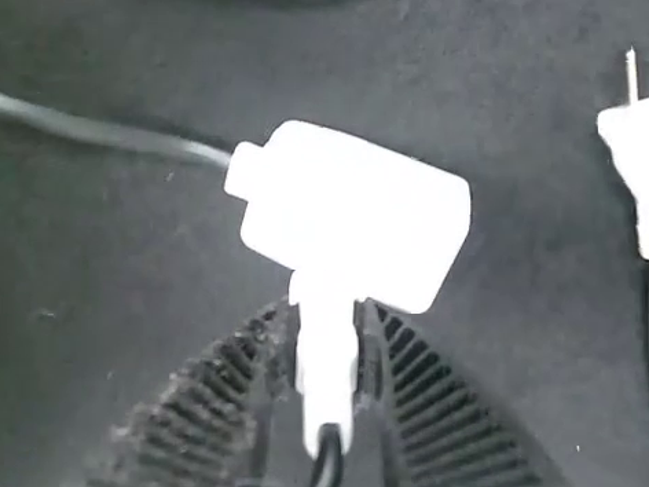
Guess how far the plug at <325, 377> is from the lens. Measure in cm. Roughly 12.1 cm
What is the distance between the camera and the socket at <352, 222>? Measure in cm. Roughly 14.9 cm
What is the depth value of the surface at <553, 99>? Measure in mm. Roughly 149 mm
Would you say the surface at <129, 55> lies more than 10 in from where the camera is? No
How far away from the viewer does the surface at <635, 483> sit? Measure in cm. Roughly 20.7 cm
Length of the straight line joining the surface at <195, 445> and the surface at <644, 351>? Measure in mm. Roughly 146 mm
